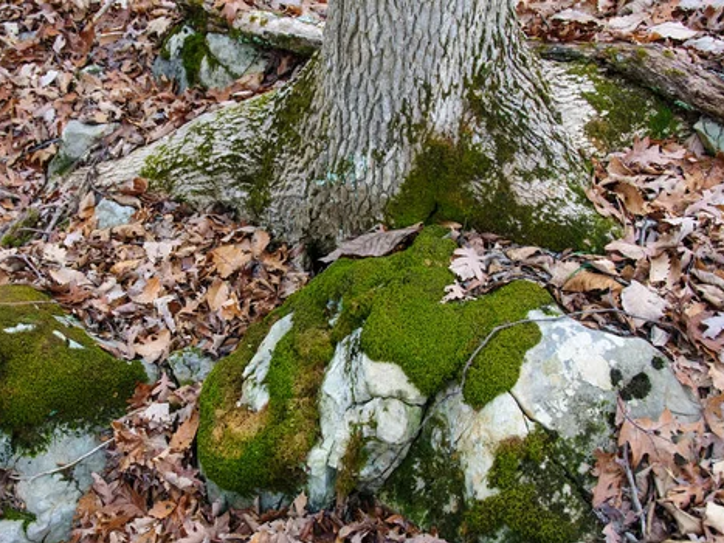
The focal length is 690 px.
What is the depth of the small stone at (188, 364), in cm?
454.7
